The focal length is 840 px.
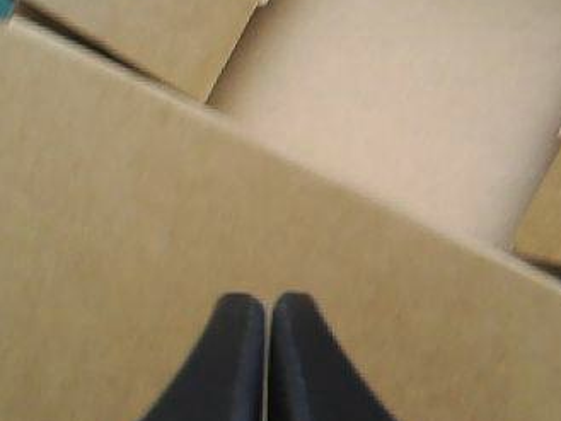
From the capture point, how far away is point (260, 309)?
4.49 inches

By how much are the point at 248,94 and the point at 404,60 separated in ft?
0.26

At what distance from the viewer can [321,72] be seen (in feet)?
1.35

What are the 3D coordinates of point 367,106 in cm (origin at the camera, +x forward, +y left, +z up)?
(40.6, -4.2, 5.0)

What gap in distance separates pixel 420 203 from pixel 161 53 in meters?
0.14

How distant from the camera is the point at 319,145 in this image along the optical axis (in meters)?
0.40

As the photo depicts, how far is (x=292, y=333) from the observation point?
4.18 inches

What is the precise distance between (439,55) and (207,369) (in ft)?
1.12

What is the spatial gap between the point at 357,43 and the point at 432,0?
4.5 centimetres

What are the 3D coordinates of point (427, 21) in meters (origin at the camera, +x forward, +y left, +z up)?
(0.418, -0.074, 0.095)

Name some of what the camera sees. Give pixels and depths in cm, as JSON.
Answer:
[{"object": "tray", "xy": [430, 70], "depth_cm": 40.8}]

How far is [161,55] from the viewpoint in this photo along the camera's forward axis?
1.129ft

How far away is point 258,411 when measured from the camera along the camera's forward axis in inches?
3.91

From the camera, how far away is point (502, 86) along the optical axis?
409 millimetres

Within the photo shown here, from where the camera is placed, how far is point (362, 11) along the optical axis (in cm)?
41.6
